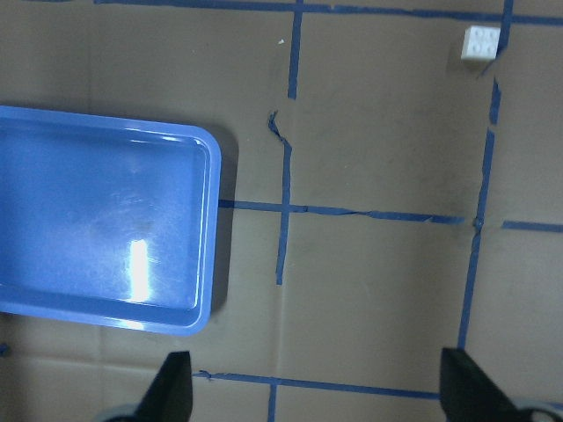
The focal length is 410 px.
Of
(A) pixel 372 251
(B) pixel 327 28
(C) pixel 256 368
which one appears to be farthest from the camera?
(C) pixel 256 368

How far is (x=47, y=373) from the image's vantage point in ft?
1.922

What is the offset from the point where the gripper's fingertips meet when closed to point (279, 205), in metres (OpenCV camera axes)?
(-0.017, -0.065, 0.364)

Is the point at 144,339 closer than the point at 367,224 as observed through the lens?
No

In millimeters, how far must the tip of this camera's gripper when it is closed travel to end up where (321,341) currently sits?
410

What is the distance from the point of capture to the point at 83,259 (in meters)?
0.553

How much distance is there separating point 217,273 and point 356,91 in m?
0.293

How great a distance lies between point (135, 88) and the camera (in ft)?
1.690

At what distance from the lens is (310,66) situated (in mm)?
496

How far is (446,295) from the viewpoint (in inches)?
20.83

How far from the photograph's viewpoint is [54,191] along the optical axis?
54.1cm

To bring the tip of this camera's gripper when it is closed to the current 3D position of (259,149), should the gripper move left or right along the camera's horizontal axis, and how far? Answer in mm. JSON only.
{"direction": "left", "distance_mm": 41}

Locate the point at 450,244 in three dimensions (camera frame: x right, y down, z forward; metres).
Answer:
(0.212, 0.043, 0.519)

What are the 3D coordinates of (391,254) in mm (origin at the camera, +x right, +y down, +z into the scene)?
(139, 56, 525)

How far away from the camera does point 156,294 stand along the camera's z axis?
55.4 centimetres

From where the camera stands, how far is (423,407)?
0.556 metres

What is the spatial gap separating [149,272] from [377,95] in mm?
372

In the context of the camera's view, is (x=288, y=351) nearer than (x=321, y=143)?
No

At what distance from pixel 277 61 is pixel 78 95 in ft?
0.845

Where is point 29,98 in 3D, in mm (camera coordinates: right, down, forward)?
(-328, -146, 527)

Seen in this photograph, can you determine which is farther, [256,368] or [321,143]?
[256,368]

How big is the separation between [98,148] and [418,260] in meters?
0.435

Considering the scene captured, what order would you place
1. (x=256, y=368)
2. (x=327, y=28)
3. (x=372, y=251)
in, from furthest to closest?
(x=256, y=368) → (x=372, y=251) → (x=327, y=28)

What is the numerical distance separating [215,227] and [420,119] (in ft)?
0.927

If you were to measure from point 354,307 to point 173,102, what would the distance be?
35.1 cm

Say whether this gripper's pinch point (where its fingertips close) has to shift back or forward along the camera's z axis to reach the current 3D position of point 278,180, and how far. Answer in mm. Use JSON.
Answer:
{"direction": "forward", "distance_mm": 360}

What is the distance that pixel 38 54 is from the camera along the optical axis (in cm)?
51.7
